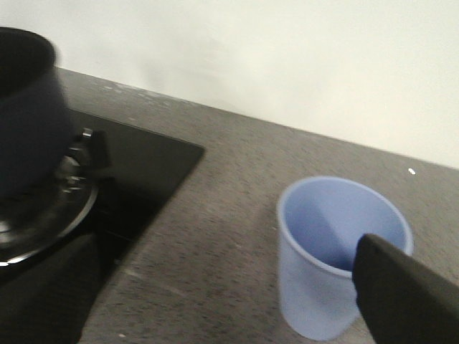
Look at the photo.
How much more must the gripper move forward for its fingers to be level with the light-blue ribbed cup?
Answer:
135 millimetres.
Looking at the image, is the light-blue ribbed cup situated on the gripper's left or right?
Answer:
Right.
